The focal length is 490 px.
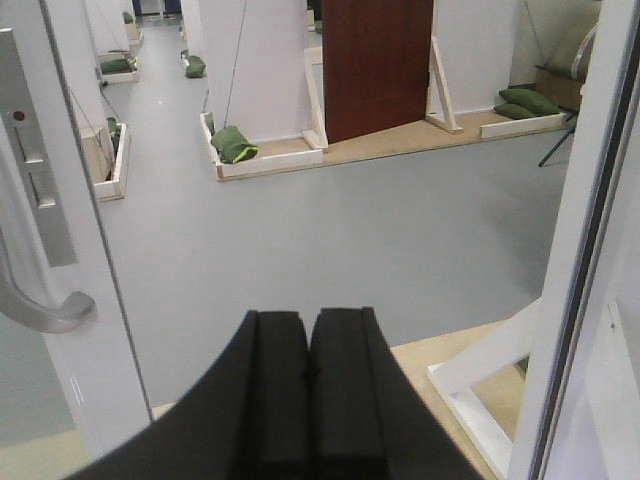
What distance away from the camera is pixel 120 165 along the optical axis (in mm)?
2758

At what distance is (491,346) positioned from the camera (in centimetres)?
105.1

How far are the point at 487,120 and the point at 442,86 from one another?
0.39 meters

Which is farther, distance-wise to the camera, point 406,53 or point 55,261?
point 406,53

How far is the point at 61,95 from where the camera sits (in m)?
0.44

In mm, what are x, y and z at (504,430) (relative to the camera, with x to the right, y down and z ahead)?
(470, 513, 1215)

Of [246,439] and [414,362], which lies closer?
[246,439]

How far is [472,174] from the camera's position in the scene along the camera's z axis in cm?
263.4

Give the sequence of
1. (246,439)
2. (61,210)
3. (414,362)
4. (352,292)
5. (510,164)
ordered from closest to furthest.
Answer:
(246,439) < (61,210) < (414,362) < (352,292) < (510,164)

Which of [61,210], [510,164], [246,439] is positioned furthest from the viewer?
[510,164]

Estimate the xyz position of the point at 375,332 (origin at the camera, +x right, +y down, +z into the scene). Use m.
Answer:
(0.013, 0.023, 0.102)

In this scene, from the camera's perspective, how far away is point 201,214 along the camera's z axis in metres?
2.35

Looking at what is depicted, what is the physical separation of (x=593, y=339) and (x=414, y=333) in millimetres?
838

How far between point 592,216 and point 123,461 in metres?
0.74

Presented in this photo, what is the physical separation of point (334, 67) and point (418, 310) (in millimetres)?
1739

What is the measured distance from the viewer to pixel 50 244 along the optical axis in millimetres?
481

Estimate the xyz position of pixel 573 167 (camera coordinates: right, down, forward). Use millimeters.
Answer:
(363, -73, 691)

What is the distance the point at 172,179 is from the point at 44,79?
2393 mm

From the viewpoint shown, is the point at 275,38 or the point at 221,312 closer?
the point at 221,312

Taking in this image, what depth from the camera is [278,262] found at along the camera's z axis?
6.409 feet

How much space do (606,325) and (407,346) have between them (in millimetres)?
788

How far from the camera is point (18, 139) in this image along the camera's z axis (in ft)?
1.42

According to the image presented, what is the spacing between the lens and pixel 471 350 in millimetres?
1141
